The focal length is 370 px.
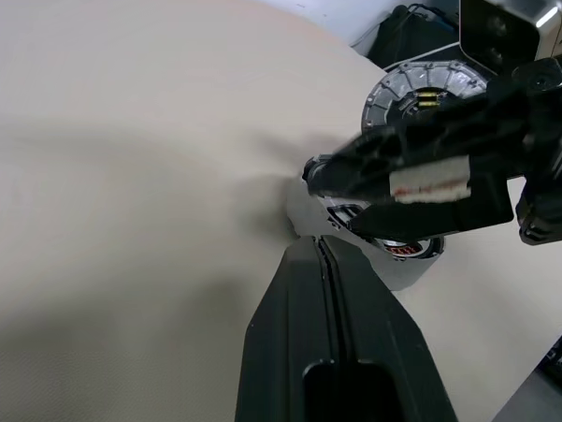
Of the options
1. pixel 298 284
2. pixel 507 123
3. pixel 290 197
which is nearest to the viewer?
pixel 298 284

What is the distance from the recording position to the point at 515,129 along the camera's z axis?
0.400ft

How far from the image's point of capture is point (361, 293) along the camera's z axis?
0.067 meters

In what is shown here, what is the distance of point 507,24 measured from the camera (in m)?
0.148

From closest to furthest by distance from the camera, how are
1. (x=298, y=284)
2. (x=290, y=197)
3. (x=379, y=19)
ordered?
(x=298, y=284) → (x=290, y=197) → (x=379, y=19)

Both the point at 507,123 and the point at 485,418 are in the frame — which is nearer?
the point at 507,123

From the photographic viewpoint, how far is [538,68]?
0.124 meters

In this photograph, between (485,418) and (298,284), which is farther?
(485,418)

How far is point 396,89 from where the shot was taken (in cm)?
18.3

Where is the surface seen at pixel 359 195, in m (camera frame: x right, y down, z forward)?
(0.032, -0.007, 0.150)

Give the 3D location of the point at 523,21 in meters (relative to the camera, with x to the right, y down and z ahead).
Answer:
(0.096, -0.075, 0.143)

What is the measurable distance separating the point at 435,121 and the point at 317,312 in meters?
0.096

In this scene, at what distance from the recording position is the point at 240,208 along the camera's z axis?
0.707ft

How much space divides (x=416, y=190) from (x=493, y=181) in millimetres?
32

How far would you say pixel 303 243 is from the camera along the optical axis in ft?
0.300

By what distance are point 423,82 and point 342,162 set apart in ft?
0.222

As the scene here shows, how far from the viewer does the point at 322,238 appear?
0.314ft

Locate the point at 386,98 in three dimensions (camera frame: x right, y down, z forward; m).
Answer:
(0.054, -0.057, 0.186)

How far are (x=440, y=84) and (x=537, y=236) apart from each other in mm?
84

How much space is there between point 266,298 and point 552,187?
0.362 ft

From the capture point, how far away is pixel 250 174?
9.63 inches

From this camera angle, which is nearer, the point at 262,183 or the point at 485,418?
the point at 485,418
